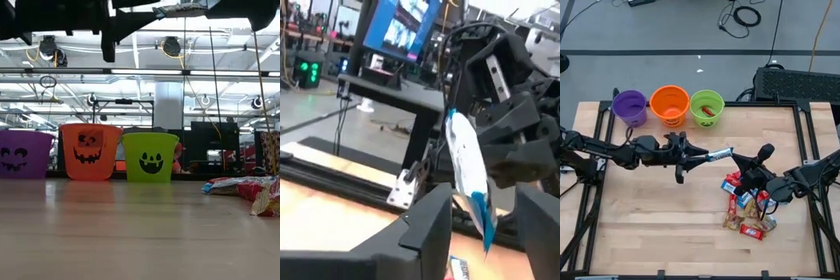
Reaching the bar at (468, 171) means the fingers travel 1 centimeter to the left, 1 centimeter up and 1 centimeter forward.
